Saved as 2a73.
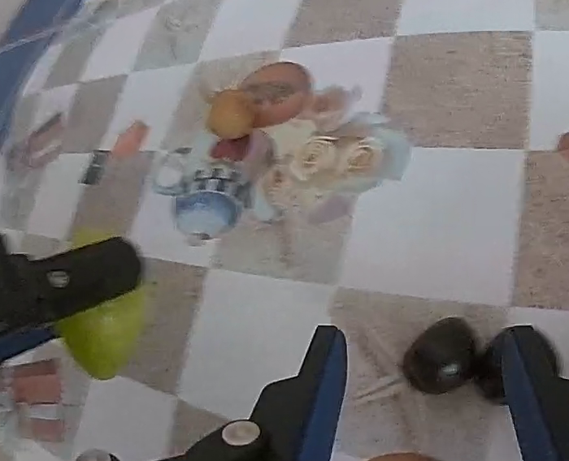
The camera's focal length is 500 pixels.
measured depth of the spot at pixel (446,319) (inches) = 5.8
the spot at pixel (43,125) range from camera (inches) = 15.0
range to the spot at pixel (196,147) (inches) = 10.4
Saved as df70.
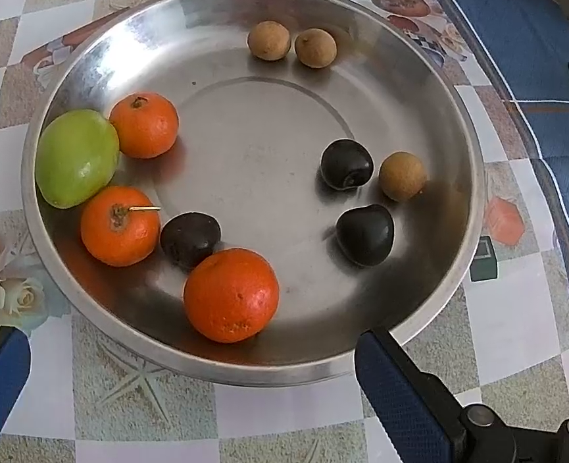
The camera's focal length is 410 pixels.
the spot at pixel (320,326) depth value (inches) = 7.1
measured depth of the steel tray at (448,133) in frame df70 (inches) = 8.1
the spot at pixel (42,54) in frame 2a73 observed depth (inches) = 18.6
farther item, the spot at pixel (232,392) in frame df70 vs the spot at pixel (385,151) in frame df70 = spot at pixel (385,151) in frame df70
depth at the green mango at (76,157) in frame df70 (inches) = 6.0
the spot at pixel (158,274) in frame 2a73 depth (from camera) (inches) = 9.6
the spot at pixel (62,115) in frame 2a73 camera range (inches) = 14.4
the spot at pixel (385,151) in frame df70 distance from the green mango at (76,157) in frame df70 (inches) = 6.4
